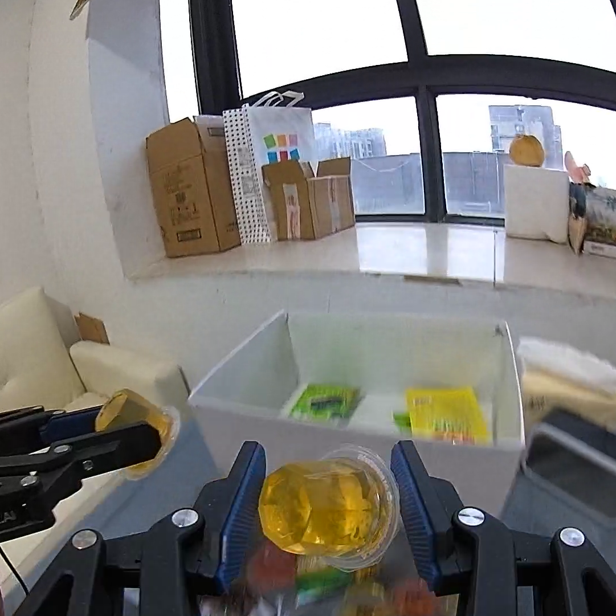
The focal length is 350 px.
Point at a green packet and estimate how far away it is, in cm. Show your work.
Pixel: (323, 402)
Edges: (297, 399), (356, 405)
Apparent span = √((356 − 297)² + (405 − 399)²) = 59 px
Actual span ≈ 7.7 cm
Depth = focal length × actual span / apparent span = 350 × 7.7 / 59 = 45.7 cm
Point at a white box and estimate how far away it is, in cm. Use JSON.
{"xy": [383, 355], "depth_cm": 43.8}
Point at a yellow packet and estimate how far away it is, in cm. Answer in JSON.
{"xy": [449, 415], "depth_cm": 36.9}
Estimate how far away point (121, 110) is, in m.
0.670
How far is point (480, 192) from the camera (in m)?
0.870
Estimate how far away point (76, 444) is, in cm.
11.7
